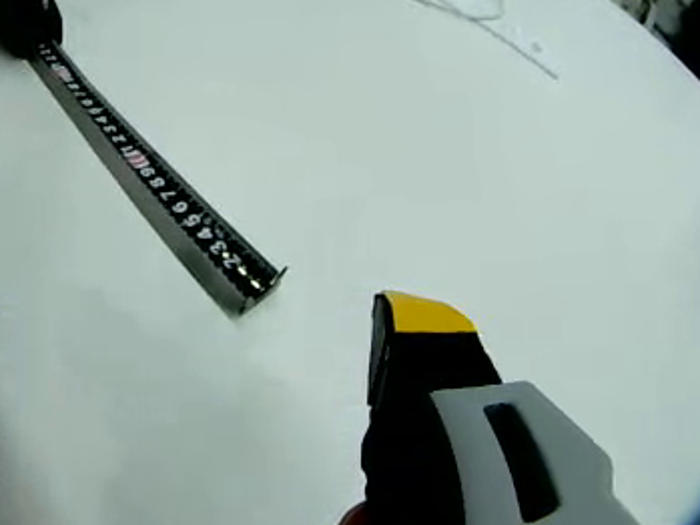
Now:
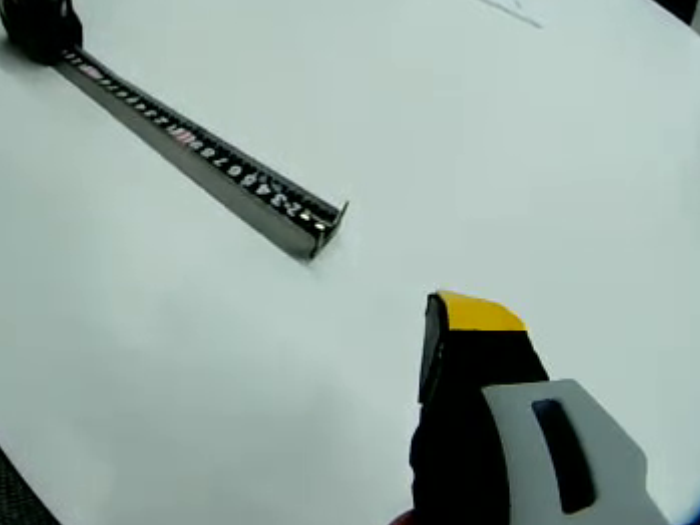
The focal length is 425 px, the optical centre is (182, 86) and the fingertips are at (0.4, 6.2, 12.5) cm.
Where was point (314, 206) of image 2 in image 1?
[254, 261]
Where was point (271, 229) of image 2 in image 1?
[207, 276]
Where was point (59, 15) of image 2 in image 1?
[40, 7]
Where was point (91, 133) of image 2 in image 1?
[52, 139]
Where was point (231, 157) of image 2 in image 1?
[180, 191]
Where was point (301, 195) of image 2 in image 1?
[243, 247]
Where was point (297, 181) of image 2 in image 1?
[240, 232]
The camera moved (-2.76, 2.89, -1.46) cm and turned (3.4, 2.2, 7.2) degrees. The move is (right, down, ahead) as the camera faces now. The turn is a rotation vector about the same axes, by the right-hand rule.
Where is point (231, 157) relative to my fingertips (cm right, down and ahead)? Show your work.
Same point in image 1: (180, 191)
Lens distortion: small
With the camera's turn undone = (180, 191) rotated by (-3.4, -2.2, -7.2) degrees = (179, 219)
Disparity in y = 219 - 157 = 62 px
Pixels from centre = 219 - 86 = 133 px
Depth = (focal length * move down - pixels from centre * move ahead) / disparity = (425 * 2.89 - 133 * (-1.46)) / 62 = (1228.25 - (-194.18)) / 62 = 1422.43 / 62 = 22.9 cm
Right of the camera = (x - centre x) * depth / focal length = (231 - 182) * 22.9 / 425 = 2.6 cm
Down from the camera = (y - centre y) * depth / focal length = (157 - 86) * 22.9 / 425 = 3.8 cm
From the fingertips = (right, down, depth) - fingertips = (2.6, 3.8, 22.9) - (0.4, 6.2, 12.5) = (2.2, -2.4, 10.4) cm
Would the fingertips close on that exact spot? no
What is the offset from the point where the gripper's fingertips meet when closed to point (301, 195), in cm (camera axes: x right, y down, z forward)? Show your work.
Same point in image 1: (243, 247)
Lens distortion: small
With the camera's turn undone = (243, 247) rotated by (-3.4, -2.2, -7.2) degrees = (249, 267)
Disparity in y = 267 - 195 = 72 px
Pixels from centre = 267 - 86 = 181 px
Depth = (focal length * move down - pixels from centre * move ahead) / disparity = (425 * 2.89 - 181 * (-1.46)) / 72 = (1228.25 - (-264.26)) / 72 = 1492.51 / 72 = 20.7 cm
Right of the camera: about 6.1 cm
Down from the camera: about 5.6 cm
From the fingertips = (right, down, depth) - fingertips = (6.1, 5.6, 20.7) - (0.4, 6.2, 12.5) = (5.7, -0.6, 8.2) cm
Would the fingertips close on that exact spot? no
